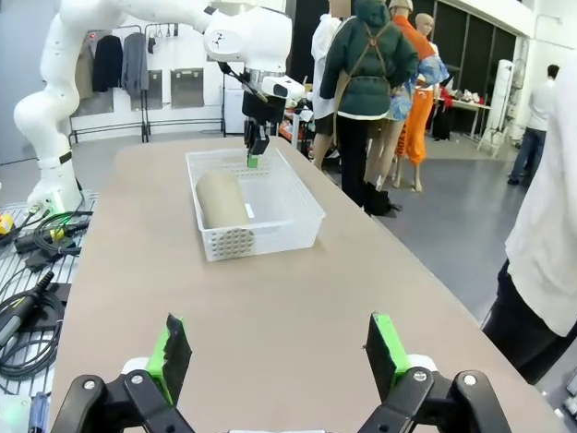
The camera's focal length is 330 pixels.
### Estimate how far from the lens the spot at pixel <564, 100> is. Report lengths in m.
0.403 meters

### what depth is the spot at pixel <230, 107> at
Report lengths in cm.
398.2 centimeters

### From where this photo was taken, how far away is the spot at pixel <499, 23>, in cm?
406.1 centimeters

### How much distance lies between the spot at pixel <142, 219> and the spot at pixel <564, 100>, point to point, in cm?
82.8 centimeters

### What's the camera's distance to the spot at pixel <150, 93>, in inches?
142.1 inches

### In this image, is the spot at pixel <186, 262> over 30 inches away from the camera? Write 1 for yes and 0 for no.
0

